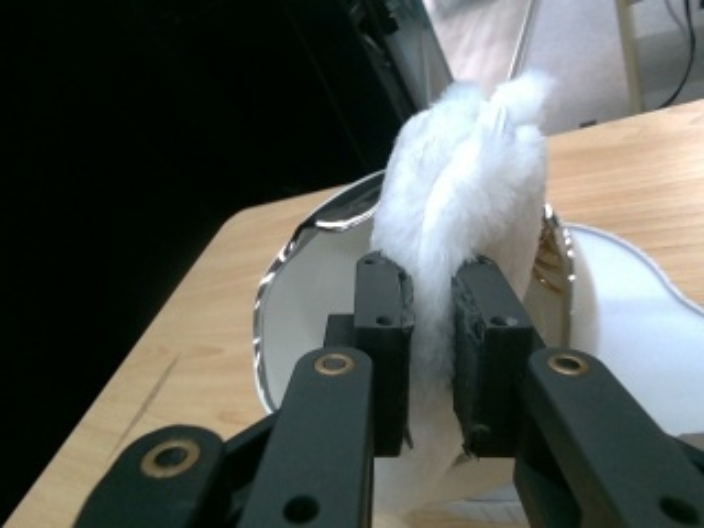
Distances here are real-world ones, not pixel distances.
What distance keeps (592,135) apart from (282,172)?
111.3cm

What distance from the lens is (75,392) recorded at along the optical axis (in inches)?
40.45

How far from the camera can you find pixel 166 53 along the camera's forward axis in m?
1.16

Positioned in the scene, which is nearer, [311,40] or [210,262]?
[210,262]

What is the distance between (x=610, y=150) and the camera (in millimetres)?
317

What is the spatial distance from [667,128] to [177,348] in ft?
1.34

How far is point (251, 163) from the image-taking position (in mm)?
1330

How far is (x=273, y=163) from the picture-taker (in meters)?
1.36

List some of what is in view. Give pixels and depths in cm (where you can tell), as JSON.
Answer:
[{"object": "bowl", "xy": [284, 300], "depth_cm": 21.6}, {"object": "cloth", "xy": [463, 179]}]

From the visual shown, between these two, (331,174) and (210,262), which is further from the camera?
(331,174)

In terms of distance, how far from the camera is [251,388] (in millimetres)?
330

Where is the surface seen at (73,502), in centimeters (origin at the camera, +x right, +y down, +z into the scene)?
(-19.0, 16.4, 33.9)

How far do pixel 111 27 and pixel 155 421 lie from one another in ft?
3.56

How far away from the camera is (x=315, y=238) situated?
0.691 ft

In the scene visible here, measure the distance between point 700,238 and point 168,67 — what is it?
1.20 metres

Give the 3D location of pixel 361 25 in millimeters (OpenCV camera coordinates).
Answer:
(28, -647, 1292)

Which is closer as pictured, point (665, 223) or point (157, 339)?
point (665, 223)

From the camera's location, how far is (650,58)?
1.32 m
